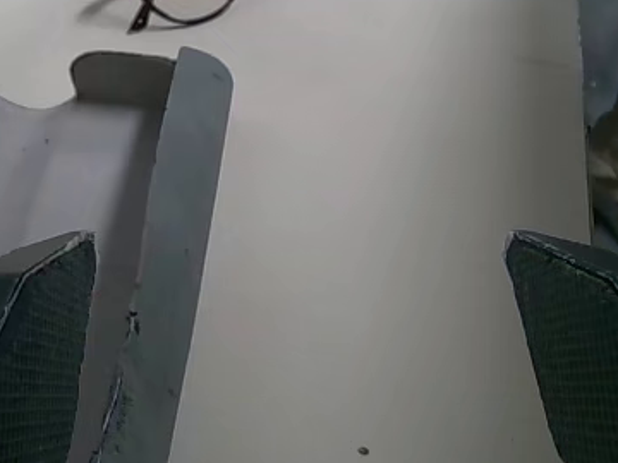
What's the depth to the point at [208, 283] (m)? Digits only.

0.206

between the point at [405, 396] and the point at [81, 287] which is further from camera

point at [405, 396]

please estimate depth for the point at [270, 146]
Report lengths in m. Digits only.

0.240

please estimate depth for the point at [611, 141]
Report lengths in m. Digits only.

1.033

